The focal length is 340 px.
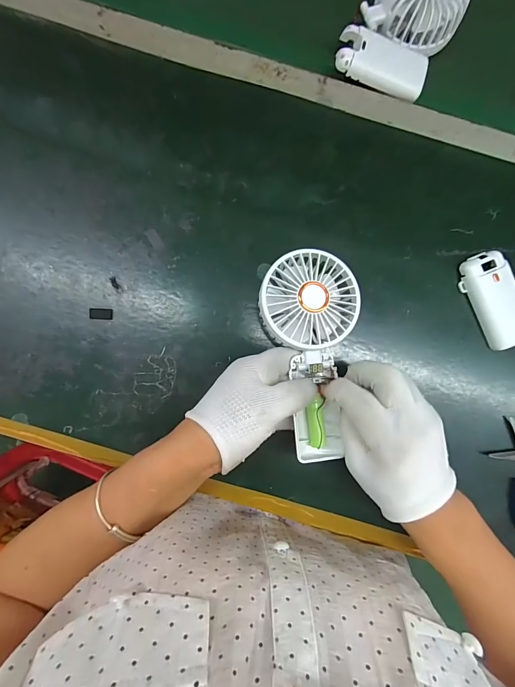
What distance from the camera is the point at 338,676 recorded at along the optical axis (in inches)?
6.91

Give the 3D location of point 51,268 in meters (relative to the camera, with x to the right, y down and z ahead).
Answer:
(-0.205, -0.075, 0.335)

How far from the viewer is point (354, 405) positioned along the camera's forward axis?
26.2cm

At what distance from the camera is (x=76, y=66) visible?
0.33 m

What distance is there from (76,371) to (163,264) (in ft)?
0.45

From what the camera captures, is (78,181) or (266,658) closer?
(266,658)

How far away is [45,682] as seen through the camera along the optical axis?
6.47 inches

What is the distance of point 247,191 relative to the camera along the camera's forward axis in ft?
1.11

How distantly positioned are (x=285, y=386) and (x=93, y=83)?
35.5 cm

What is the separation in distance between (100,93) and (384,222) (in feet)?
1.03

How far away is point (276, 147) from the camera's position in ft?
1.12

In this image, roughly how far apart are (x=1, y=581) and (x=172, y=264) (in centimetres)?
29.6

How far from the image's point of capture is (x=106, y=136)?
33.8 centimetres

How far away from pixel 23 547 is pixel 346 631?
0.837 ft

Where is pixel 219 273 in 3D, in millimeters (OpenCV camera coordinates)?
(-38, -71, 338)

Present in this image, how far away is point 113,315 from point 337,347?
22.7 centimetres

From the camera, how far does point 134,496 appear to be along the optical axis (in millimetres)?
262

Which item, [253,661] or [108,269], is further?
[108,269]

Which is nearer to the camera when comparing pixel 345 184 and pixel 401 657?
pixel 401 657

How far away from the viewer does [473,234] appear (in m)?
0.34

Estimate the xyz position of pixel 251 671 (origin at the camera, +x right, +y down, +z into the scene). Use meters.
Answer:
(-0.003, 0.165, 0.169)
